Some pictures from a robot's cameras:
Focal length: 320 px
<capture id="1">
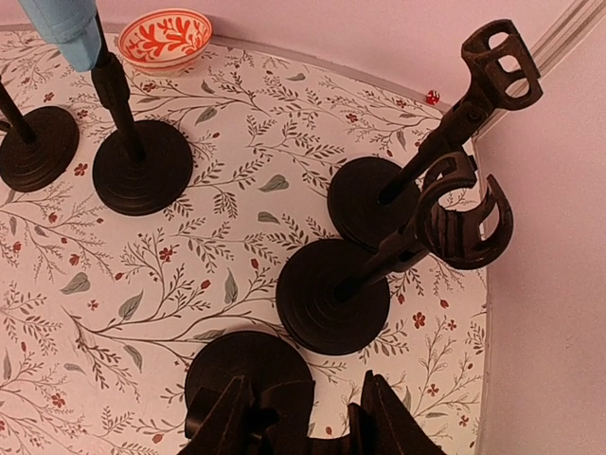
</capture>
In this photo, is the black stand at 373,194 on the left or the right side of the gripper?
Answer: Right.
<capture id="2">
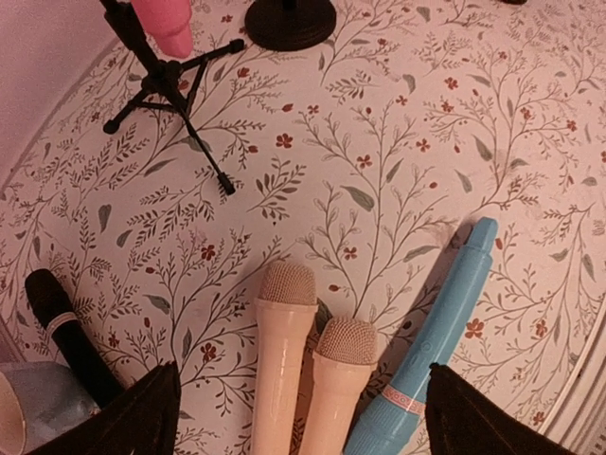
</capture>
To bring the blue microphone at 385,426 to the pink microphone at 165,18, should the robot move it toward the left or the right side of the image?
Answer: Left.
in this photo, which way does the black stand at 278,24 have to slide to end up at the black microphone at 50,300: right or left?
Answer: Left.
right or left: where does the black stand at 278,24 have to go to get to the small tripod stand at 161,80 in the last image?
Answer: Left.
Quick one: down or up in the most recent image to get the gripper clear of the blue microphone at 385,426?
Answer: Up.
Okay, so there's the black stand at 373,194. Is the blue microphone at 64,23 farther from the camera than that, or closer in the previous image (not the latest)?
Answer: Closer.
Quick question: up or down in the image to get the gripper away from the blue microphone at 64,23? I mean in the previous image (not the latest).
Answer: Down.
